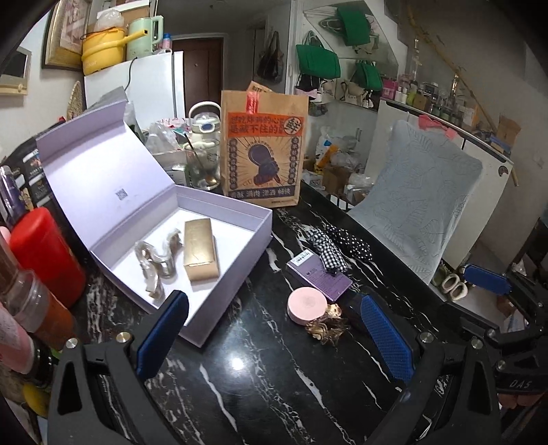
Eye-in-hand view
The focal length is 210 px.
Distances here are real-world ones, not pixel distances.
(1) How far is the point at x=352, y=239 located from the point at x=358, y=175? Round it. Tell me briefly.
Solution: Just about 147 cm.
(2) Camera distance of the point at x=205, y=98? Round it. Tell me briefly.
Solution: It's about 312 cm away.
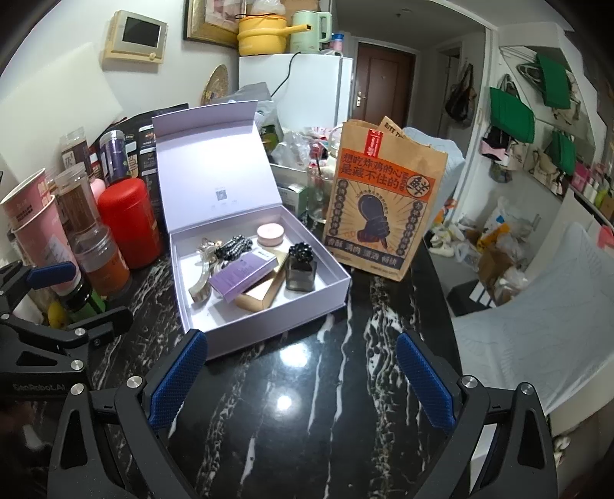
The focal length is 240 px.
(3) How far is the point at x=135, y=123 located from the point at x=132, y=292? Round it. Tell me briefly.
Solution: Just about 36 cm.
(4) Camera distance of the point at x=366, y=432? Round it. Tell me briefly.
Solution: It's about 21 cm away.
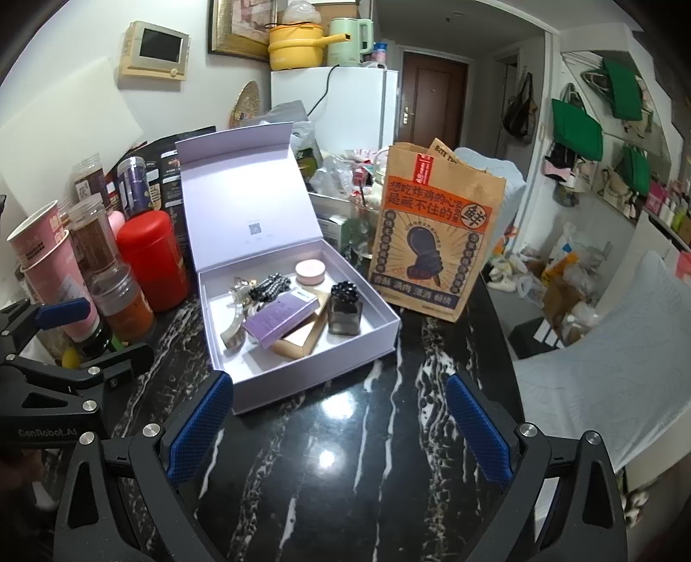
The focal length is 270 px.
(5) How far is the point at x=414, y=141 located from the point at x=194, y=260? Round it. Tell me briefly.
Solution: Just about 383 cm.
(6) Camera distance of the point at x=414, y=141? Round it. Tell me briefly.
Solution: It's about 326 cm away.
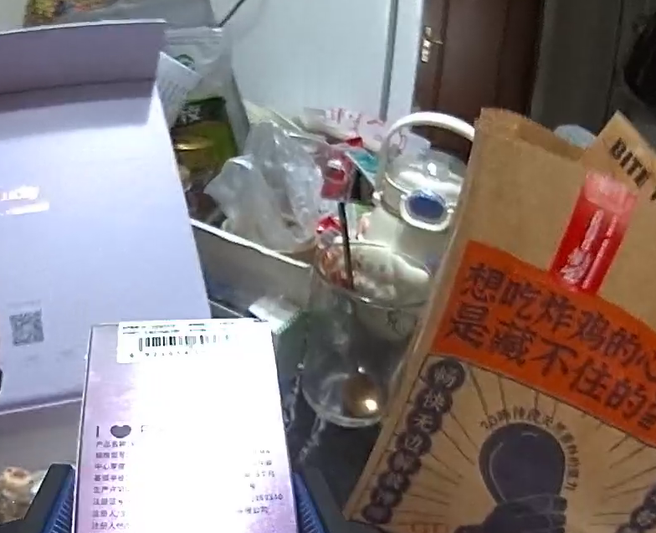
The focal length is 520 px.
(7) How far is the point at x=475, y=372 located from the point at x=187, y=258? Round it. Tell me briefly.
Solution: Just about 20 cm.
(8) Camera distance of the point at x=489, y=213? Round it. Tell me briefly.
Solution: It's about 16 cm away.
